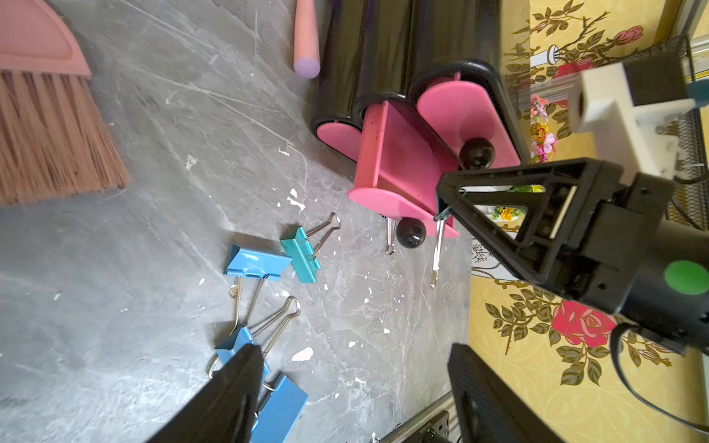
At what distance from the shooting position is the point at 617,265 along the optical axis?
120 mm

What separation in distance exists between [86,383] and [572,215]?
0.283 meters

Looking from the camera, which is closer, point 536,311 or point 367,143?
point 367,143

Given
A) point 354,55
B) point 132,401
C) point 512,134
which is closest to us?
point 132,401

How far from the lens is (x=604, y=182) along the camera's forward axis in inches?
4.94

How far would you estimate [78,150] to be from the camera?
14.0 cm

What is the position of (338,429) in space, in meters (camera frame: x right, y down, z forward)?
(-0.018, 0.231, 0.311)

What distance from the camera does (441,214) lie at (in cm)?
18.7

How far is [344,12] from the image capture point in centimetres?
26.2

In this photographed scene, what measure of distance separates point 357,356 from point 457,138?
0.273m

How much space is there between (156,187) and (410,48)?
0.214 metres

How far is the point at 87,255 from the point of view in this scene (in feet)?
0.496

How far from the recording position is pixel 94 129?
0.478 ft

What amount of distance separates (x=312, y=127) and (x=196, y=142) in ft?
0.359

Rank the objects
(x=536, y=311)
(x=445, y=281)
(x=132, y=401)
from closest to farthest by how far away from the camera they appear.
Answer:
1. (x=132, y=401)
2. (x=445, y=281)
3. (x=536, y=311)

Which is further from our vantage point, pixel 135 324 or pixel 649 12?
pixel 649 12

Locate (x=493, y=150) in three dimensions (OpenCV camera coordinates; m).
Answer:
(0.124, -0.060, 0.229)

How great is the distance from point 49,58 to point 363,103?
0.193 metres

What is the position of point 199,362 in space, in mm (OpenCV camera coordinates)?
(-118, 100, 197)

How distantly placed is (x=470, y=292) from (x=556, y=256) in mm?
604

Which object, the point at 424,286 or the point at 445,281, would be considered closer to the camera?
the point at 424,286

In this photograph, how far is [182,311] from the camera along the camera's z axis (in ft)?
0.618

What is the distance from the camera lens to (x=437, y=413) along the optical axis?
506 mm
